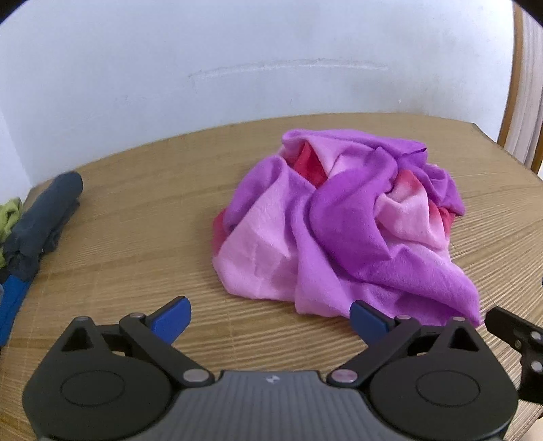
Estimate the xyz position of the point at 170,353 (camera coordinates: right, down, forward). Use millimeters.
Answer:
(-32, 37, 68)

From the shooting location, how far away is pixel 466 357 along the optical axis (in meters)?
0.054

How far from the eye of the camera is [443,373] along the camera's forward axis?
5.1cm

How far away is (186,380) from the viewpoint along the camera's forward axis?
0.183ft

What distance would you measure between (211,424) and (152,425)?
0.013 m

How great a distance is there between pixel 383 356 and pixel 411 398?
21mm

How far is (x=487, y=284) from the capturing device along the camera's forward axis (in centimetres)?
22.1

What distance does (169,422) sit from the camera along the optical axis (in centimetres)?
4.0

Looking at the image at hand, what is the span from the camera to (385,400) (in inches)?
1.85

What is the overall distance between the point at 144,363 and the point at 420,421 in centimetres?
7.3

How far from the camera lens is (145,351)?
6.7cm

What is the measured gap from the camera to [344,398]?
0.050m

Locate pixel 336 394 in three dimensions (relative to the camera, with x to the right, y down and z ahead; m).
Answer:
(0.015, 0.039, 0.051)
